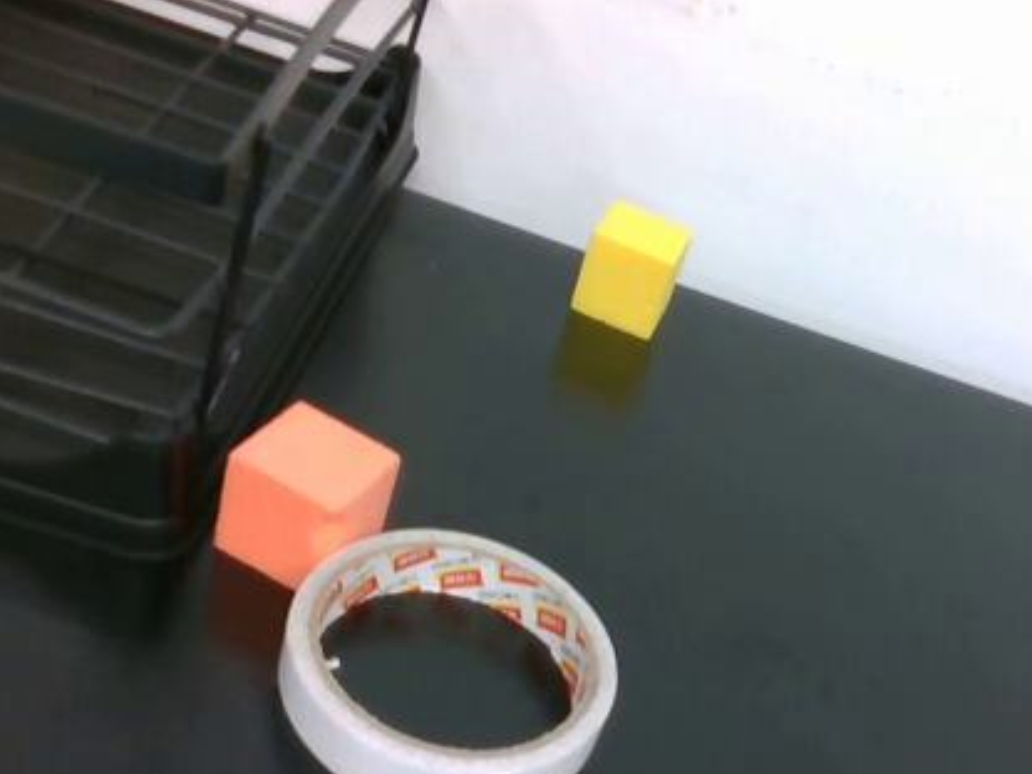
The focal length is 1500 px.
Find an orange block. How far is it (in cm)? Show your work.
Pixel: (308, 487)
Edge pixels: (262, 570), (343, 425)
Size in the image = √((343 − 262)² + (570 − 425)²) = 166 px
Physical size ≈ 5.0 cm
Distance = focal length × physical size / size in the image = 1500 × 5.0 / 166 = 45.2 cm
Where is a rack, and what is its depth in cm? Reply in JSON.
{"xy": [145, 222], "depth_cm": 55.3}
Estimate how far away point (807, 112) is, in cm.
63.9
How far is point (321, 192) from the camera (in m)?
0.600
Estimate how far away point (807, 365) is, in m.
0.644
